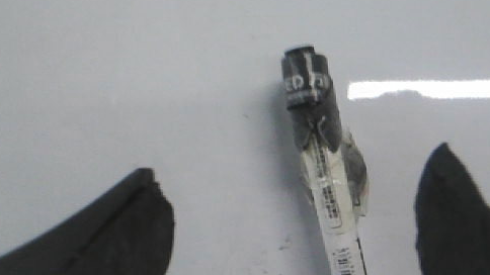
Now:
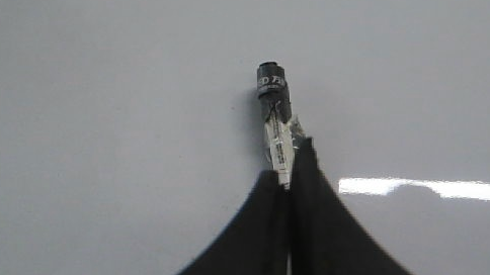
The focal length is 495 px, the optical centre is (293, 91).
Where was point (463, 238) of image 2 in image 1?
out of view
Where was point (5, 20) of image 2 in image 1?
out of view
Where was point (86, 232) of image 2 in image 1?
out of view
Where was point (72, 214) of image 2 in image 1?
out of view
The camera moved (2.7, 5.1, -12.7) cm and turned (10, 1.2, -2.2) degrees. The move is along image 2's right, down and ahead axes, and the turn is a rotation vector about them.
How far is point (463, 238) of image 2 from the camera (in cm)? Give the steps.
In image 1: out of view, so can't triangulate
Depth: about 32.9 cm
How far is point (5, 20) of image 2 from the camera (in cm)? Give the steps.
In image 1: out of view, so can't triangulate
Depth: about 36.7 cm
